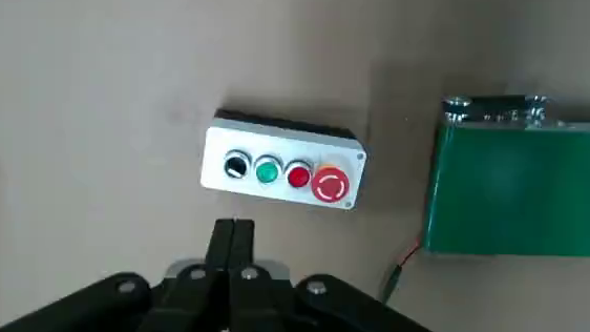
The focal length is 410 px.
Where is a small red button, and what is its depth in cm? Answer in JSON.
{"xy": [330, 182], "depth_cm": 41.7}
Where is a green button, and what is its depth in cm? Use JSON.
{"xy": [267, 171], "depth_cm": 42.6}
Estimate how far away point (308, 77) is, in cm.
47.5
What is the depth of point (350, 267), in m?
0.55
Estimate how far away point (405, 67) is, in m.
0.47
